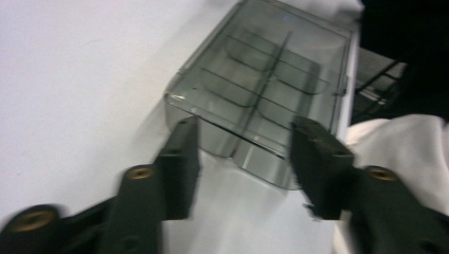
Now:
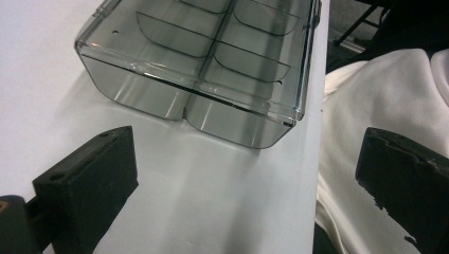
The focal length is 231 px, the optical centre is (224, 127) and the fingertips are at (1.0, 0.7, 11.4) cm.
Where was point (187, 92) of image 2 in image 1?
[234, 136]
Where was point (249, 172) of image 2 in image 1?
[278, 208]
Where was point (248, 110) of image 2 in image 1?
[280, 156]
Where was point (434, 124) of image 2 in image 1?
[438, 191]
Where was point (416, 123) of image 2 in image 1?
[423, 187]
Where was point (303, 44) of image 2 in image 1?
[332, 108]
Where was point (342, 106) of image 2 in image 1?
[360, 160]
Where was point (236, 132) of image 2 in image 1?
[271, 174]
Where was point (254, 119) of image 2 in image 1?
[285, 164]
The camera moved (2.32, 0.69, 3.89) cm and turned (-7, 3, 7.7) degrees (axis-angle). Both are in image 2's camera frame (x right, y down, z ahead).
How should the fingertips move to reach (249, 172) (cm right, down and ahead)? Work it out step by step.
Same point in image 1: (278, 208)
Lens distortion: small
Corrected for the turn = (278, 208) rotated by (7, -3, -7.7) degrees = (272, 170)
Parallax in x = 272 − 249 = 23 px
Pixels from centre = 272 − 224 = 48 px
Depth = (focal length × move right − pixels from centre × move ahead) / parallax = (231 × 2.32 − 48 × 3.89) / 23 = (535.92 − 186.72) / 23 = 349.2 / 23 = 15.2 cm
Right of the camera = (x − centre x) × depth / focal length = (249 − 224) × 15.2 / 231 = 1.6 cm
Down from the camera = (y − centre y) × depth / focal length = (172 − 127) × 15.2 / 231 = 3.0 cm
Offset = (right, down, depth) − fingertips = (1.6, 3.0, 15.2) − (1.0, 0.7, 11.4) = (0.6, 2.3, 3.8) cm
Would the fingertips close on that exact spot? no
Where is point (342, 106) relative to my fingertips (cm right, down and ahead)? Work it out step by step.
Same point in image 1: (360, 160)
Lens distortion: small
Corrected for the turn = (360, 160) rotated by (7, -3, -7.7) degrees = (345, 114)
Parallax in y = 114 − 106 = 8 px, too small to triangulate
Estimated depth ≈ 24.7 cm
Right of the camera = (x − centre x) × depth / focal length = (342 − 224) × 24.7 / 231 = 12.6 cm
Down from the camera = (y − centre y) × depth / focal length = (106 − 127) × 24.7 / 231 = -2.2 cm
Offset = (right, down, depth) − fingertips = (12.6, -2.2, 24.7) − (1.0, 0.7, 11.4) = (11.6, -2.9, 13.3) cm
Would the fingertips close on that exact spot? no
